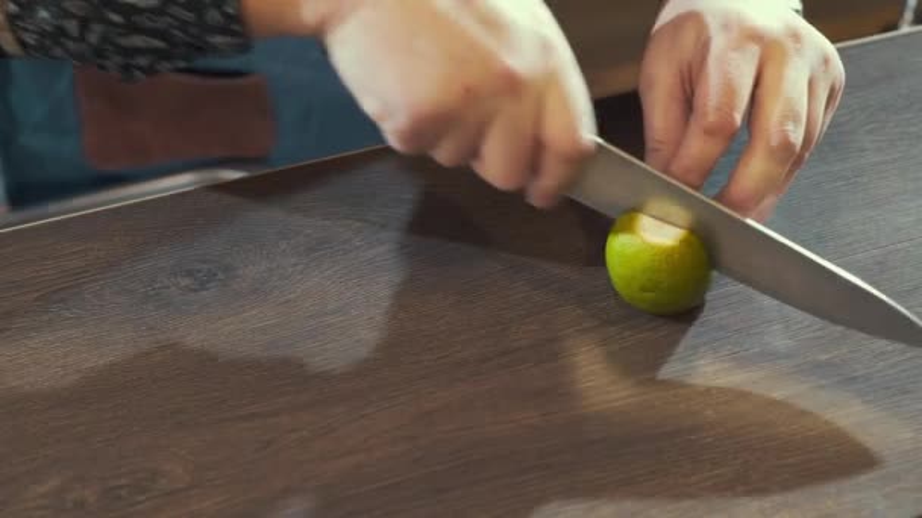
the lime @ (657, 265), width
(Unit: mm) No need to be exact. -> 53 mm
